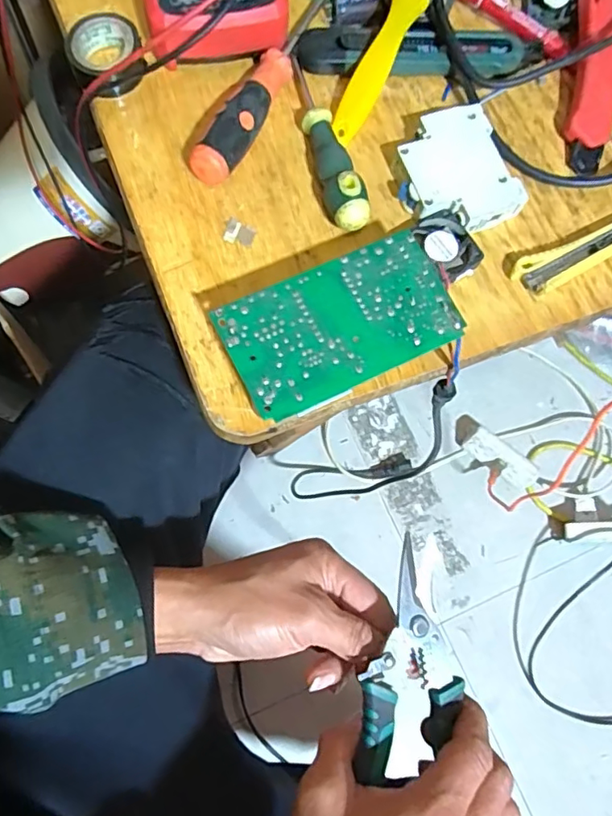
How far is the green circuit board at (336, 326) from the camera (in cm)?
30.6
